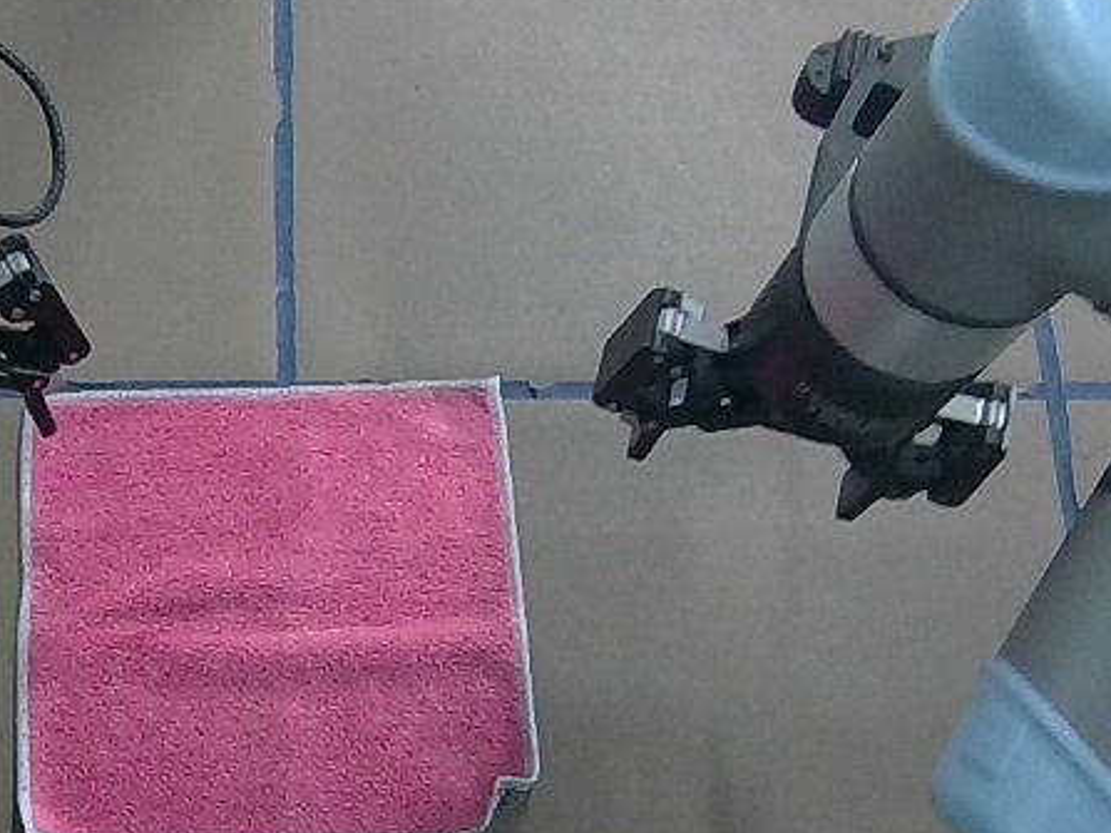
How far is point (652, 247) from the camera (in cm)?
93.2
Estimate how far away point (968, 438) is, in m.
0.645
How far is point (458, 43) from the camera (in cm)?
97.8
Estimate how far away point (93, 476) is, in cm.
87.7
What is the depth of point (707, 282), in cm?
92.5
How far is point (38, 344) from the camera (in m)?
0.712
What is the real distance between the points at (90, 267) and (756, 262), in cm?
35.6
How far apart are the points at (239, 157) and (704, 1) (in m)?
0.283
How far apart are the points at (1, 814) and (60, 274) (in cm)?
29.5
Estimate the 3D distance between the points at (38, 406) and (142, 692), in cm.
16.7
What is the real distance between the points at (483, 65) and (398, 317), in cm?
16.9
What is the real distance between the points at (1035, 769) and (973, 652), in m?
0.399
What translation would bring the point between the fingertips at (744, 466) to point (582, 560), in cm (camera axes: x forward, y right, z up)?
12.4, -5.0, -3.8
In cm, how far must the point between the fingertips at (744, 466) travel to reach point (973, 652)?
19.6
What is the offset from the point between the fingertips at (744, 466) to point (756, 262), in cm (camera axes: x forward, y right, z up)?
19.0, 5.3, 12.3
